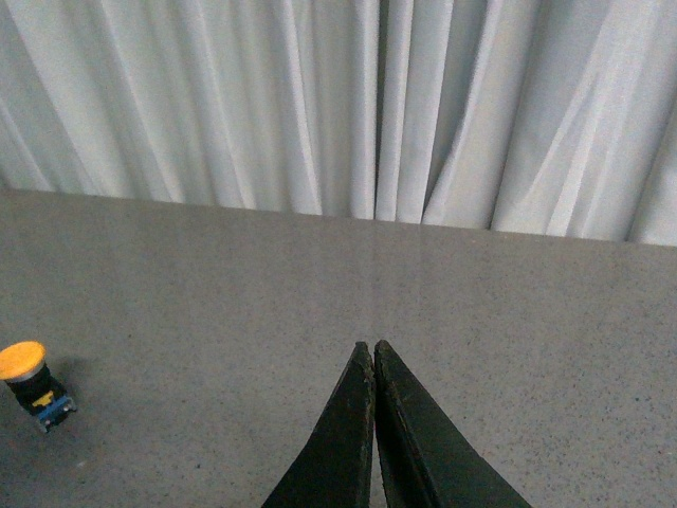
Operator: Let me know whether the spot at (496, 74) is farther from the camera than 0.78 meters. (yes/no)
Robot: no
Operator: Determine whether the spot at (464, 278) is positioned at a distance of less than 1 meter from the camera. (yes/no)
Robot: yes
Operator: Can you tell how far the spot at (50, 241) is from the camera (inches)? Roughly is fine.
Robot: 25 inches or so.
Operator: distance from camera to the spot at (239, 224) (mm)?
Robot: It's 667 millimeters away.
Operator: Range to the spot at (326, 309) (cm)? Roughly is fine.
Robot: The depth is 49 centimeters.
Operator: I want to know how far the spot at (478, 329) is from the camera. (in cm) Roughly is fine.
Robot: It's 45 centimeters away.
